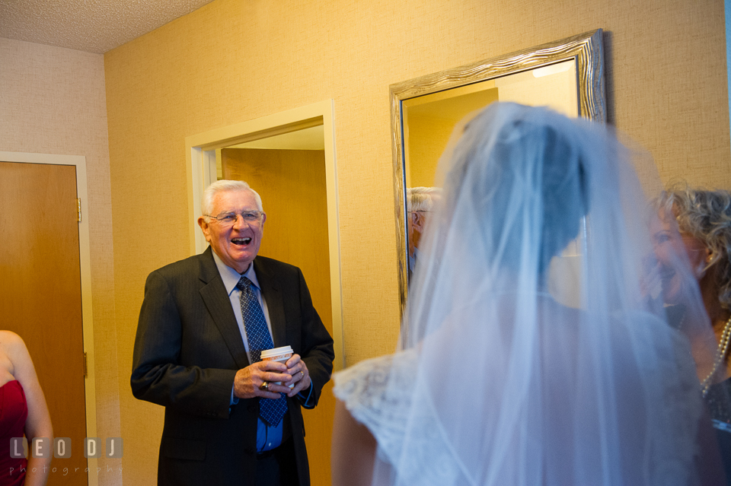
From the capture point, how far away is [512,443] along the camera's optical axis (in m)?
0.76

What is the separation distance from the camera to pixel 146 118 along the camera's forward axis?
122 inches

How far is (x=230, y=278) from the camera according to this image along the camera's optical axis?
194 centimetres

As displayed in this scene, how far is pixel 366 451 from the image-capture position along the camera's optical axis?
81 centimetres

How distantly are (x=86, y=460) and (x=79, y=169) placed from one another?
1811mm

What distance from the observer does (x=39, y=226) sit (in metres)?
3.12

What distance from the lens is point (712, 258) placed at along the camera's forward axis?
119 centimetres

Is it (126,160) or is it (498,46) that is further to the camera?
(126,160)

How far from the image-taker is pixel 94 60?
3.35 meters

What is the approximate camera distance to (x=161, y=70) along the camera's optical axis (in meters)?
2.99

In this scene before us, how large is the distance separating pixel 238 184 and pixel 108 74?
1.96 meters

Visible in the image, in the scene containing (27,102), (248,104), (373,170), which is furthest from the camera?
(27,102)

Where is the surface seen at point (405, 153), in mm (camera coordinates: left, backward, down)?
(-147, -1925, -331)

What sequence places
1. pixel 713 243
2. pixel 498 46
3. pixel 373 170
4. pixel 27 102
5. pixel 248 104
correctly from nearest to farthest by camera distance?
pixel 713 243 → pixel 498 46 → pixel 373 170 → pixel 248 104 → pixel 27 102

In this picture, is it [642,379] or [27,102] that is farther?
[27,102]

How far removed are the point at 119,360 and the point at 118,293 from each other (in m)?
0.43

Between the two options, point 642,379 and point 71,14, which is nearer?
point 642,379

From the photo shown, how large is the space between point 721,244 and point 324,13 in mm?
1741

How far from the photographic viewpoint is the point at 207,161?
2.83 meters

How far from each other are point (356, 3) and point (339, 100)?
391 mm

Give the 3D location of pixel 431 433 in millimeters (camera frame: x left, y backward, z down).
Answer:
(-98, -780, 285)

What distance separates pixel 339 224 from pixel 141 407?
1905 millimetres

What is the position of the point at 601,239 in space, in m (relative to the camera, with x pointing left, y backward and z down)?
(-0.39, -0.86, -0.01)
